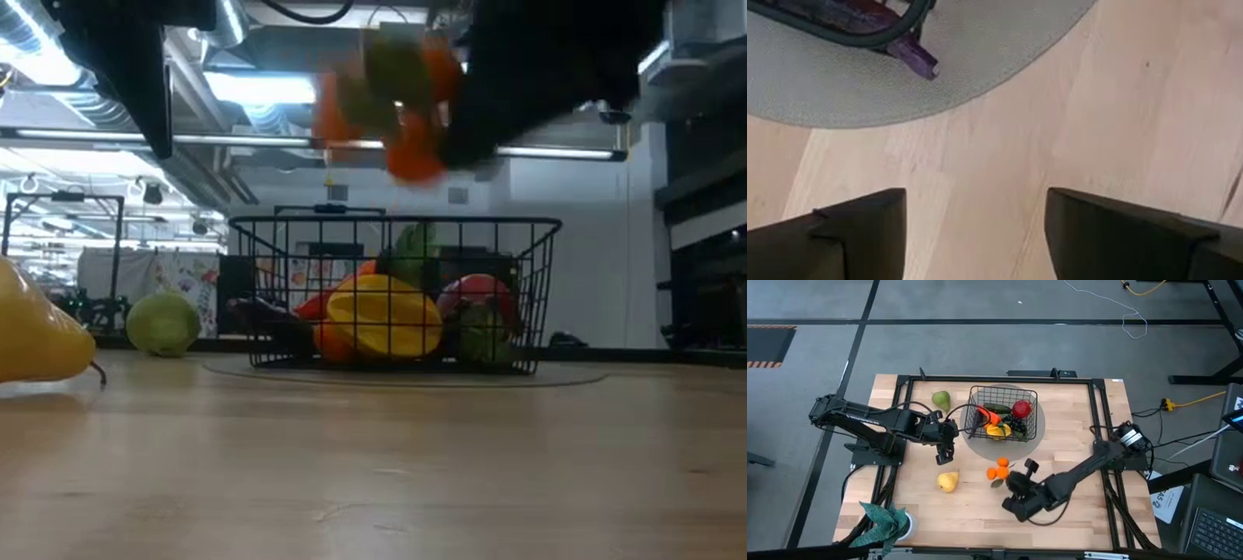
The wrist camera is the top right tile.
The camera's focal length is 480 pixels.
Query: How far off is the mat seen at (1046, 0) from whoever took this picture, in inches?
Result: Roughly 12.1 in
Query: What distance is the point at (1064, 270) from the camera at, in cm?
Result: Roughly 10.0 cm
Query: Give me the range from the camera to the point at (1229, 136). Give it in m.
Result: Roughly 0.301 m
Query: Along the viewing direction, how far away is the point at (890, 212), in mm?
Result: Roughly 83 mm
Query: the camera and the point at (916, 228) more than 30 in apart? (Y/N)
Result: N
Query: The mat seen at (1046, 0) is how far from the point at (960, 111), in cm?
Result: Roughly 8.9 cm
